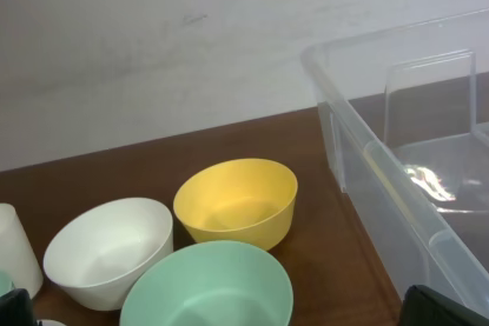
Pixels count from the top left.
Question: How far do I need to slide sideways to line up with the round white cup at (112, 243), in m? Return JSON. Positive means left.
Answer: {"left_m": 0.113}

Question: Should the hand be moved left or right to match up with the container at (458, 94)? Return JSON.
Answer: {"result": "right"}

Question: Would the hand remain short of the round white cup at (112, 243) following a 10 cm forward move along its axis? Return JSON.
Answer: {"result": true}

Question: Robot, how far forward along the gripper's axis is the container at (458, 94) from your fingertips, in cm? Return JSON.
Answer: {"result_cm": 35.8}

